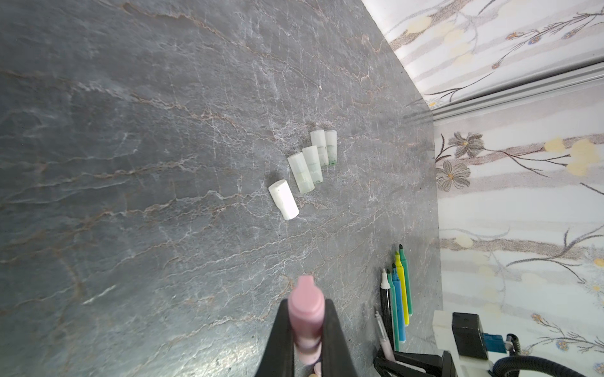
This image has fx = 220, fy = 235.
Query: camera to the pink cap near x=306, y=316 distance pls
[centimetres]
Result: 7.4
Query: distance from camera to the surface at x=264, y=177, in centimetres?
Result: 18.5
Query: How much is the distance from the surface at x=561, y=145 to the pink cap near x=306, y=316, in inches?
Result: 33.6
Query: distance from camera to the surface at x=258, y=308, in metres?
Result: 0.172
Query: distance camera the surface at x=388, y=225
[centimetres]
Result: 36.9
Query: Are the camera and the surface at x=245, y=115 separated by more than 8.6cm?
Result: yes
